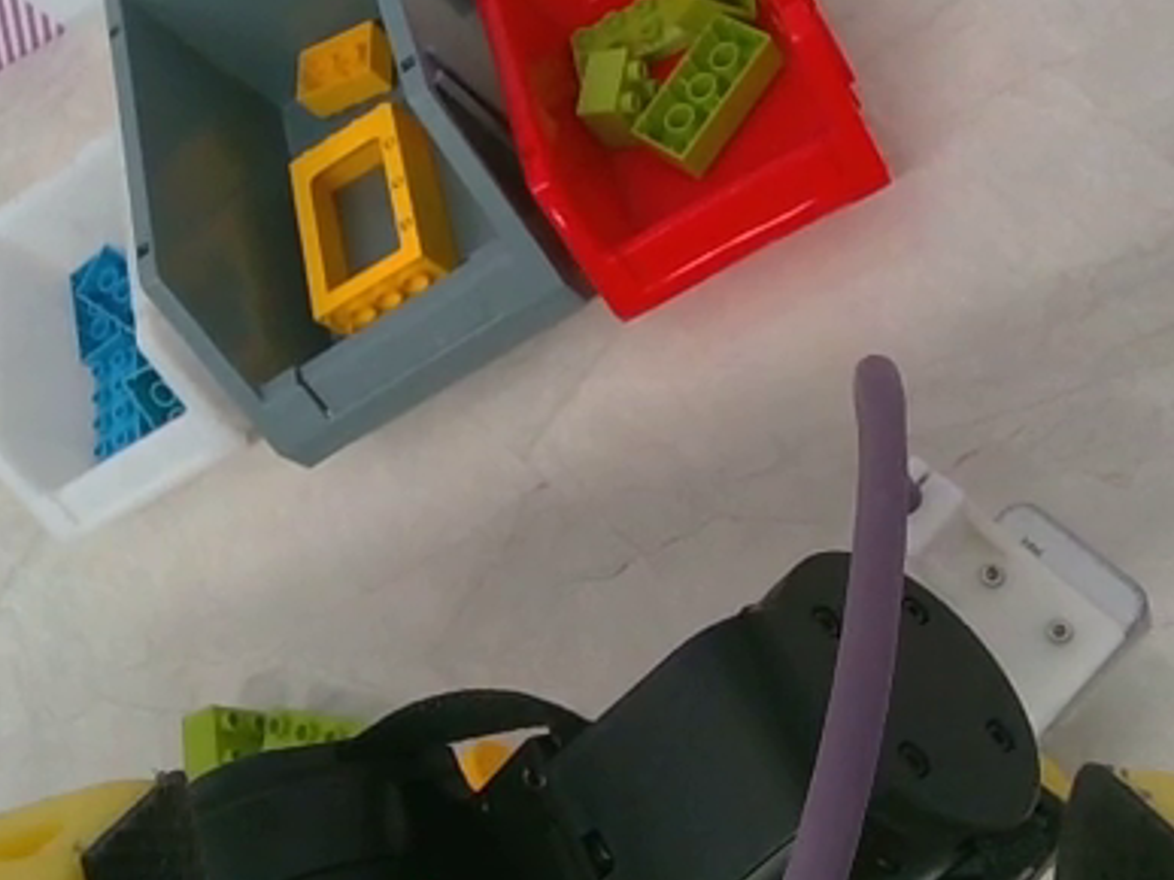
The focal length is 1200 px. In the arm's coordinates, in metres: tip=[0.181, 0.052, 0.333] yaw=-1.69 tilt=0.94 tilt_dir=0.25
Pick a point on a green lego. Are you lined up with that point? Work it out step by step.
Green lego: at (732, 62)
Spot straight below the gripper: (946, 859)
Error right in the picture ≈ -0.092 m
Error up in the picture ≈ 0.314 m
Picture right, in the arm's axes = (cos(yaw), sin(yaw)) = (cos(-1.69), sin(-1.69)) = (-0.119, -0.993)
Picture up, in the arm's axes = (-sin(yaw), cos(yaw)) = (0.993, -0.119)
Move = error right * picture right + error up * picture up = -0.092 * (-0.119, -0.993) + 0.314 * (0.993, -0.119) = (0.323, 0.054) m
Target = tip + move = (0.181, 0.052) + (0.323, 0.054) = (0.504, 0.106) m
Distance to move = sqrt(0.323^2 + 0.054^2) = 0.327 m
Lined up (within 0.02 m)? 0.327 >= 0.02, so no
